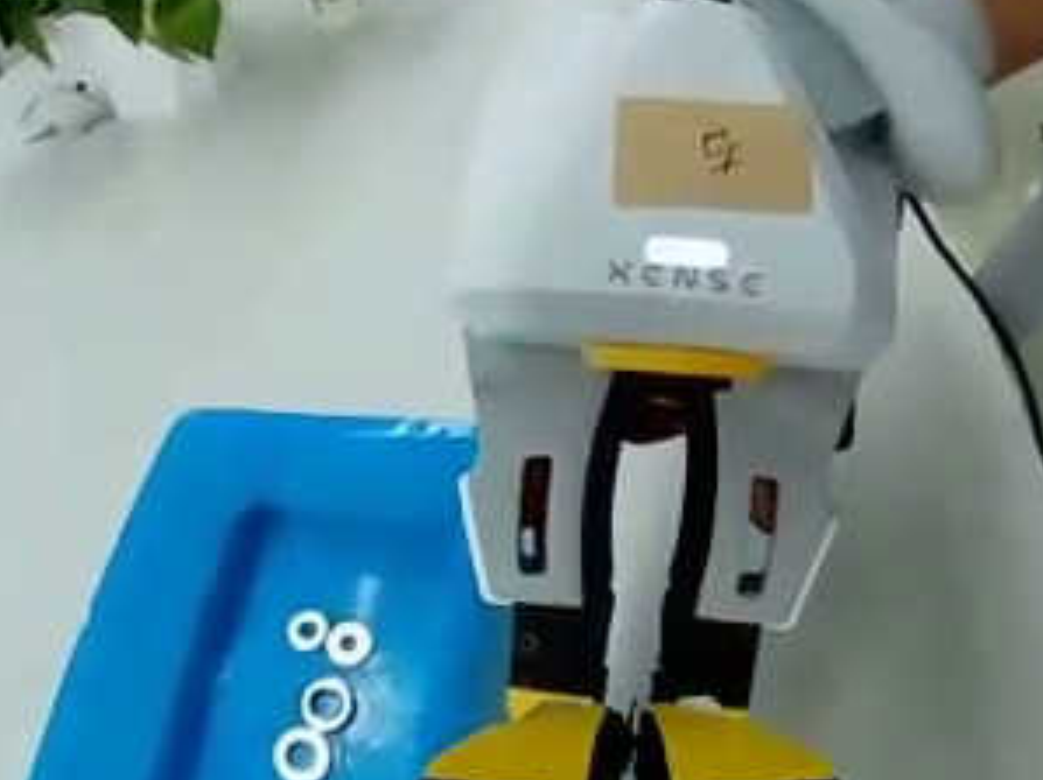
What horizontal direction, left or right, takes the washer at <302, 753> to the tan label in this picture? Format: JSON Answer: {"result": "right"}
The tan label stays put while the blue container at <271, 512> is moved to it. Is that move closer to the camera or farther from the camera? Format: JSON Answer: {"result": "closer"}
For a robot that picked up the blue container at <271, 512>, which way would it carry it to reach the tan label, left or right in the frame? Format: JSON Answer: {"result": "right"}
Destination is the washer. Moving the tan label there: closer to the camera or farther from the camera? Format: JSON Answer: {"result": "farther"}
Moving the tan label toward the washer: up or down, as seen in the picture? Format: JSON Answer: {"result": "down"}
In the image, should the tan label move up or down to reach the blue container at <271, 512>? Format: JSON Answer: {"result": "down"}
